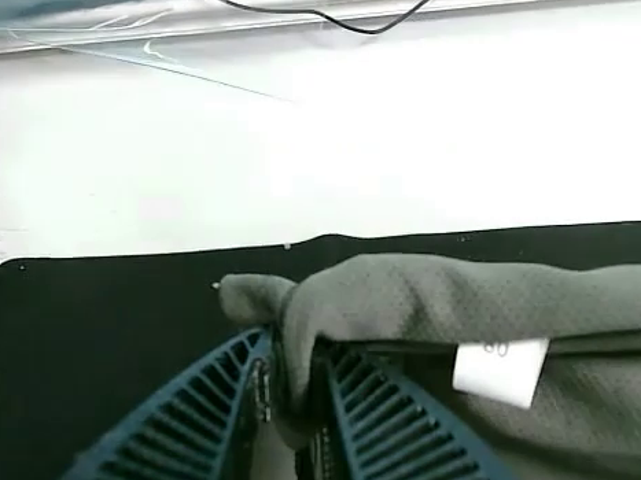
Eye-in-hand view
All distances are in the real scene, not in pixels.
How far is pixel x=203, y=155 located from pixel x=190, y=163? about 1.8 centimeters
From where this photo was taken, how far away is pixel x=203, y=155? about 61.5 centimeters
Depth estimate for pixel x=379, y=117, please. about 57.4 centimeters
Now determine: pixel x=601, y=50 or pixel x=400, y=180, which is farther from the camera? pixel x=400, y=180
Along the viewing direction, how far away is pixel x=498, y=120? about 56.7 centimeters
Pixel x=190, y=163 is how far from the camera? about 62.3 centimeters
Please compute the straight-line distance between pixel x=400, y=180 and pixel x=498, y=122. about 11.0 centimeters
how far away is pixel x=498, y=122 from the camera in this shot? about 57.0 centimeters
